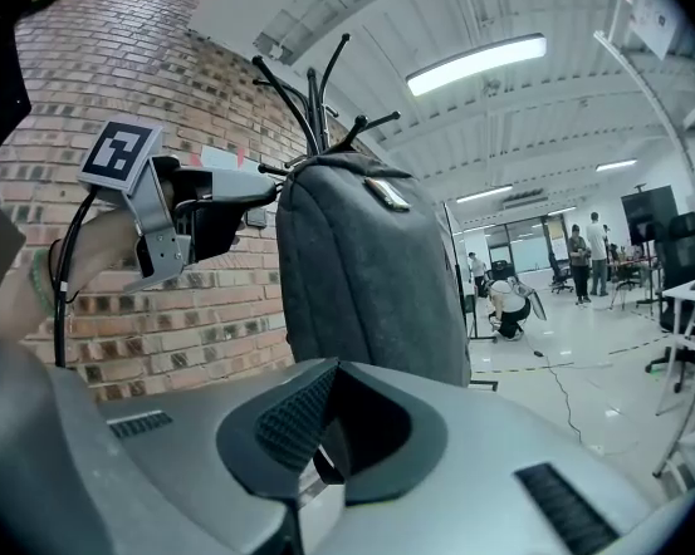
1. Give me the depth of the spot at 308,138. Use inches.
The distance between the lens and the spot at 308,138 is 13.0 in.
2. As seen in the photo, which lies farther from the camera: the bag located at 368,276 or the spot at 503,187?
Of the two, the bag located at 368,276 and the spot at 503,187, the farther is the spot at 503,187.
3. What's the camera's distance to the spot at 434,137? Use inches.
The spot at 434,137 has a depth from the camera of 79.0 in.
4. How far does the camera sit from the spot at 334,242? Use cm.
The range from the camera to the spot at 334,242 is 17.1 cm.
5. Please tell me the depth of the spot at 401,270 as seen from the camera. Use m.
Relative to the camera, the spot at 401,270 sits at a depth of 0.182 m.
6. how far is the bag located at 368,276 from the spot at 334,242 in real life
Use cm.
The segment joining the spot at 334,242 and the bag located at 368,276 has a length of 4.4 cm.
